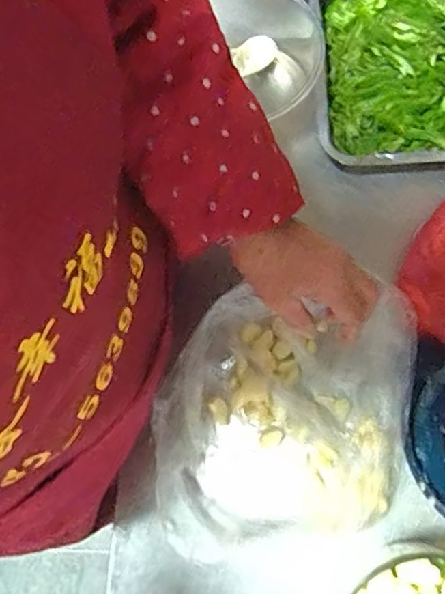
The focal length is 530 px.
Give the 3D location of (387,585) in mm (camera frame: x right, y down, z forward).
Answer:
(137, 224, 450)

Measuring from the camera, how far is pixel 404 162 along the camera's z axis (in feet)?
1.75

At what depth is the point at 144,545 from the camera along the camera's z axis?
0.56 meters

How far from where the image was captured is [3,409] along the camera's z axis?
255 millimetres

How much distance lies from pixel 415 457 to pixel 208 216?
31.8cm

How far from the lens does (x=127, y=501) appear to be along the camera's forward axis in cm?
57.7

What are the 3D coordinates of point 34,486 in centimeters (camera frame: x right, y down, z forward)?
(-11.9, 11.9, 40.4)

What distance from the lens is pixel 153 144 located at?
0.36m

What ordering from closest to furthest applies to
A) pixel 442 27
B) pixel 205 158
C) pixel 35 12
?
1. pixel 35 12
2. pixel 205 158
3. pixel 442 27

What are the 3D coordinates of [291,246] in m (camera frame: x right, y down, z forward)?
(0.055, -0.041, 0.396)

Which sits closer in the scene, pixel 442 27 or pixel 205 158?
pixel 205 158

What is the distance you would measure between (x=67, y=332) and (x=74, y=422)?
0.349 ft

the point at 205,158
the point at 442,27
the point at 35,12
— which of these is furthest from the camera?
the point at 442,27

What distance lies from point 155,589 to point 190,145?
0.42 metres

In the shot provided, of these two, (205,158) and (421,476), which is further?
(421,476)

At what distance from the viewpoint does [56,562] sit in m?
1.33

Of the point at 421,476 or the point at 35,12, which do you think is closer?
the point at 35,12

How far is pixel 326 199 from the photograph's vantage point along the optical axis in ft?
2.01

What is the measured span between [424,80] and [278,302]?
310 mm

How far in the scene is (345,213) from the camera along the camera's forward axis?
0.61 metres

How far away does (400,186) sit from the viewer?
567mm

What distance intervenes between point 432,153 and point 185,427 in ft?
1.22

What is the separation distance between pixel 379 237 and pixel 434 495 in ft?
0.88
